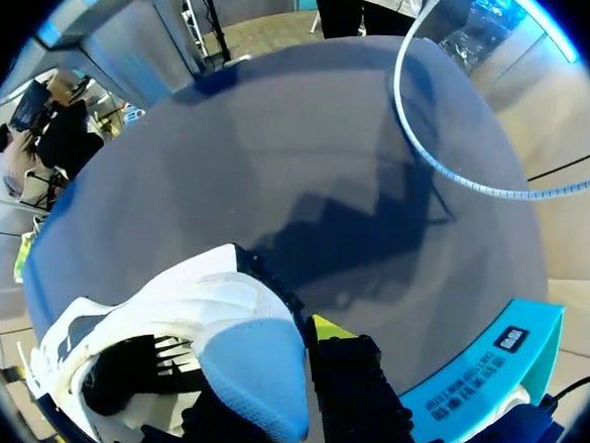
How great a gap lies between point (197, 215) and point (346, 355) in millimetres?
254

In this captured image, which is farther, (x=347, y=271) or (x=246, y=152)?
(x=246, y=152)

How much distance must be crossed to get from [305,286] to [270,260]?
5.2 cm

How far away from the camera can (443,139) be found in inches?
11.15

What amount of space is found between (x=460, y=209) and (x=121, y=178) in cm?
56.9

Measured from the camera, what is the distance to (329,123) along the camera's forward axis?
11.23 inches

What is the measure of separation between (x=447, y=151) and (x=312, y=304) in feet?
1.065

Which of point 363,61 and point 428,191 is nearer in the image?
point 428,191

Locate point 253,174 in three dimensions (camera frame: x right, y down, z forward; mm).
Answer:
(-54, -63, 274)

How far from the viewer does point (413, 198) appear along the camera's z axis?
266mm

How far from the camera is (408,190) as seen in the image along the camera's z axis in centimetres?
26.8

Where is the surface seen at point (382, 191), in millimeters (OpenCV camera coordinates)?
(117, -42, 268)

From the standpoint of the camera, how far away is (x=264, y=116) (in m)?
0.289

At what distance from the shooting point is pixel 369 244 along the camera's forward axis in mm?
257

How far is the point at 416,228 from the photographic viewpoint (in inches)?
10.22

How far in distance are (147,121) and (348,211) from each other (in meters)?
0.385

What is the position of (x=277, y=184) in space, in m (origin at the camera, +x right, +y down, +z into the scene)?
(-0.022, -0.048, 0.271)

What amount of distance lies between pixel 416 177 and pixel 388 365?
275 mm

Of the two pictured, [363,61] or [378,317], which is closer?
[378,317]

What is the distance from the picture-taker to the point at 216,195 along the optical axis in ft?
0.885

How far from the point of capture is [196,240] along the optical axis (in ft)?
0.855
